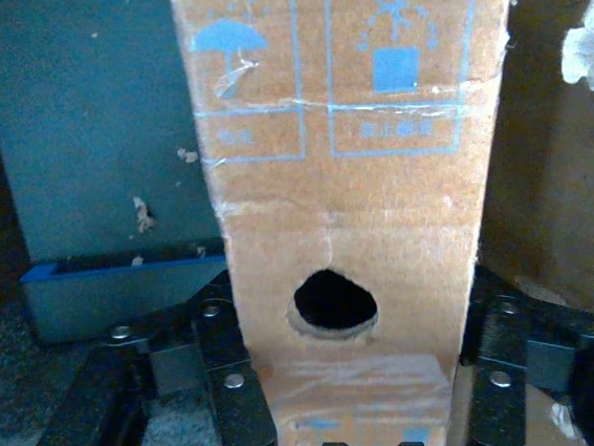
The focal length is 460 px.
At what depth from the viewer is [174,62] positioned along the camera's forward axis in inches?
8.02

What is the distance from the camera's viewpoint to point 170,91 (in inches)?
8.16

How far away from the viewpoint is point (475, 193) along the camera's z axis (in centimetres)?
9.1

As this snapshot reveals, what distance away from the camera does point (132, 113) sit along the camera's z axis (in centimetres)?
20.9

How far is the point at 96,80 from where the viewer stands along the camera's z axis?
20.4cm
